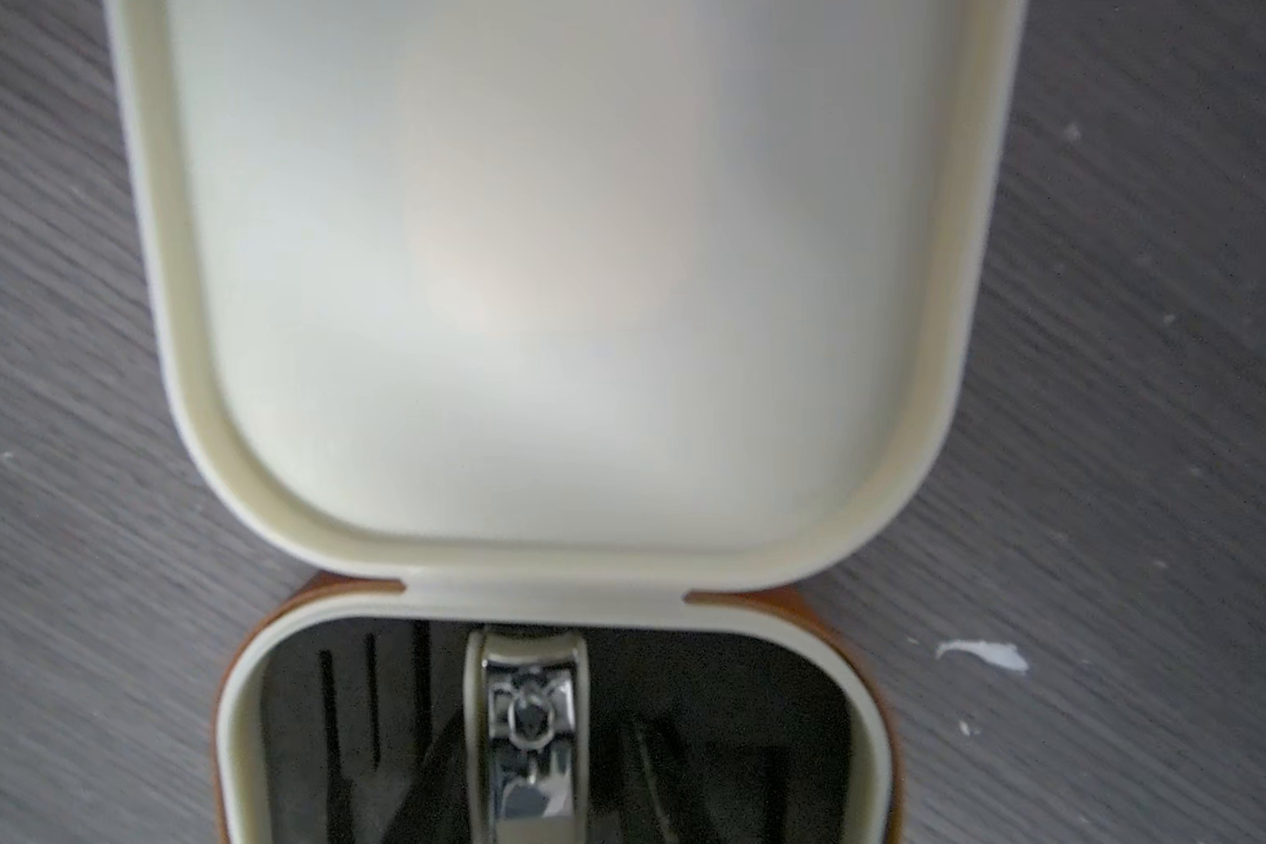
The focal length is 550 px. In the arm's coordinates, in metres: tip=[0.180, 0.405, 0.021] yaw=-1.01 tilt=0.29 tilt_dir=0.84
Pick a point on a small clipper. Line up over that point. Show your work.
Small clipper: at (526, 676)
Where the gripper would land: (573, 744)
Gap right in the image ≈ -0.006 m
Gap up in the image ≈ 0.019 m
Image right, in the arm's axes = (cos(yaw), sin(yaw)) = (cos(-1.01), sin(-1.01)) = (0.532, -0.847)
Image up, in the arm's axes = (-sin(yaw), cos(yaw)) = (0.847, 0.532)
Move = gap right × image right + gap up × image up = -0.006 × (0.532, -0.847) + 0.019 × (0.847, 0.532) = (0.013, 0.015) m
New position = tip + move = (0.180, 0.405) + (0.013, 0.015) = (0.193, 0.420) m
Distance to move = √(0.013² + 0.015²) = 0.01985 m
Lined up before moving (within 0.02 m)? 0.01985 < 0.02, so yes
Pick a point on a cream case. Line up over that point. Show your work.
Cream case: at (564, 210)
Where the gripper would land: (573, 744)
Gap right in the image ≈ 0.000 m
Gap up in the image ≈ 0.080 m
Image right, in the arm's axes = (cos(yaw), sin(yaw)) = (cos(-1.01), sin(-1.01)) = (0.532, -0.847)
Image up, in the arm's axes = (-sin(yaw), cos(yaw)) = (0.847, 0.532)
Move = gap right × image right + gap up × image up = 0.000 × (0.532, -0.847) + 0.080 × (0.847, 0.532) = (0.068, 0.043) m
New position = tip + move = (0.180, 0.405) + (0.068, 0.043) = (0.248, 0.448) m
Distance to move = √(0.068² + 0.043²) = 0.080 m
Lined up before moving (within 0.02 m)? 0.080 ≥ 0.02, so no
